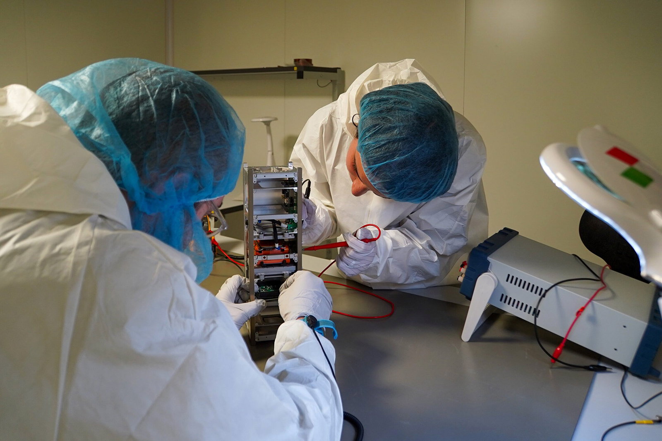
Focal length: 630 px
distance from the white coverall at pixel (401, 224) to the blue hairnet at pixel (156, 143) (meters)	0.838
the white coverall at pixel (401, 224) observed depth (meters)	1.545
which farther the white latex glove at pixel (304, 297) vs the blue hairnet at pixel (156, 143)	white latex glove
